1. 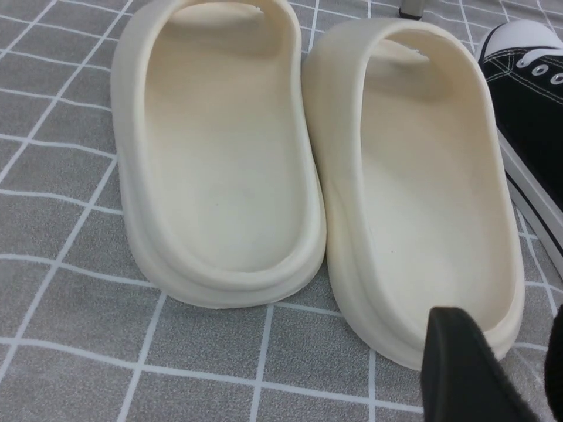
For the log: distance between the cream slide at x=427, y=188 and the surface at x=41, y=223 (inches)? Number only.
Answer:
7.8
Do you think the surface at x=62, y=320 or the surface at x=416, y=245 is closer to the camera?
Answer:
surface at x=62, y=320
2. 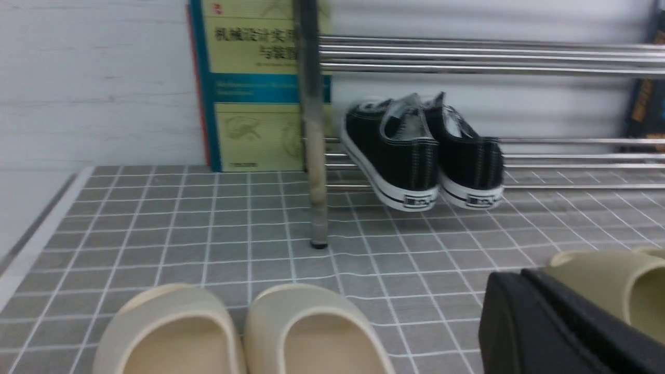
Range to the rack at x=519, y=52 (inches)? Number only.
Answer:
22.6
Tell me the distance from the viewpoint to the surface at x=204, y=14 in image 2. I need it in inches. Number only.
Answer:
25.1
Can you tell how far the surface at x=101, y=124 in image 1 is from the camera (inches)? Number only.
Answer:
12.5
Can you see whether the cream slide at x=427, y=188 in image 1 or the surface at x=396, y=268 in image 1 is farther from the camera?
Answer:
cream slide at x=427, y=188 in image 1
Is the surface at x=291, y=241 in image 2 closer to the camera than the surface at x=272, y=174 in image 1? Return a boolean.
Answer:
false
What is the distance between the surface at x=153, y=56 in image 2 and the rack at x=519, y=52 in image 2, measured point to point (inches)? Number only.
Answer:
19.4
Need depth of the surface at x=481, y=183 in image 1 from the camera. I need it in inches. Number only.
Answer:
11.0
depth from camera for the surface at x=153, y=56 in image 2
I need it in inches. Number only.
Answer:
26.5
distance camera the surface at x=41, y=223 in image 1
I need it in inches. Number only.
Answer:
10.3
